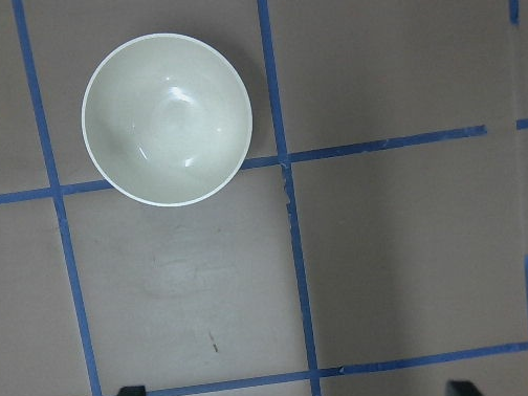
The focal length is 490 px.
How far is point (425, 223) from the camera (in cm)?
51.1
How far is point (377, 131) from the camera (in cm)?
49.4
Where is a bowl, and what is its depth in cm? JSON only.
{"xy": [167, 115], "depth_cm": 49.7}
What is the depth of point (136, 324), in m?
0.538
